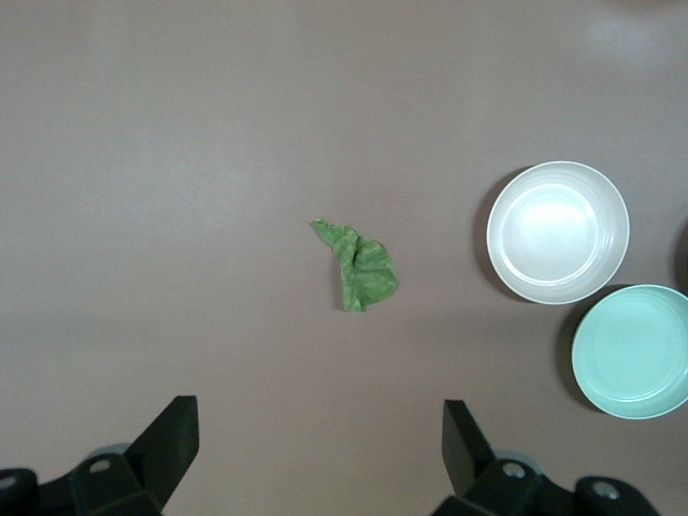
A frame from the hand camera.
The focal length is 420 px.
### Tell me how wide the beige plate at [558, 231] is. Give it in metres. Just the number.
0.199

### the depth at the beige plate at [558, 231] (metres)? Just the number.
0.590

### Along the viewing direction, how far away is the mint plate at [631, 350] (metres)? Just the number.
0.609

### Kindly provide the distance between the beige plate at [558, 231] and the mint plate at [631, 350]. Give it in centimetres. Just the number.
21.2

